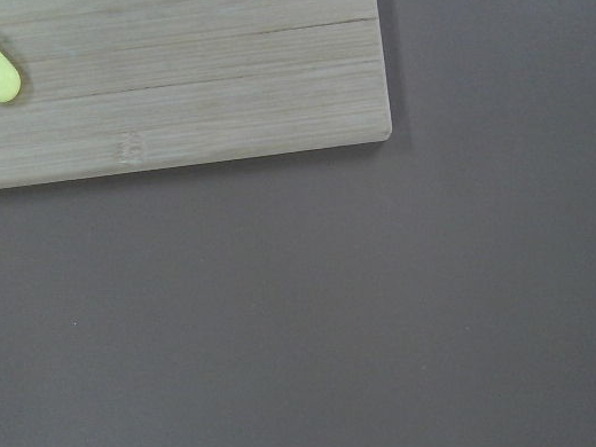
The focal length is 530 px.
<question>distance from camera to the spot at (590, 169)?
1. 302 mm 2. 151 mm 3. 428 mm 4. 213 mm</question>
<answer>1</answer>
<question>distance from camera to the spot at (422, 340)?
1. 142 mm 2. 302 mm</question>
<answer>2</answer>
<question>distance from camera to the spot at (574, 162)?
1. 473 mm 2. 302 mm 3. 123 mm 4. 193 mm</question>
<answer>2</answer>
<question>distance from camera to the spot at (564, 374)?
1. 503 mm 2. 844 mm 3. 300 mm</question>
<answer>3</answer>
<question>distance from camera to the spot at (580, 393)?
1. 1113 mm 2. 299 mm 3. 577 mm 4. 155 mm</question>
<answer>2</answer>
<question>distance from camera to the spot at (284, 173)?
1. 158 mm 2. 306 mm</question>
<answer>2</answer>
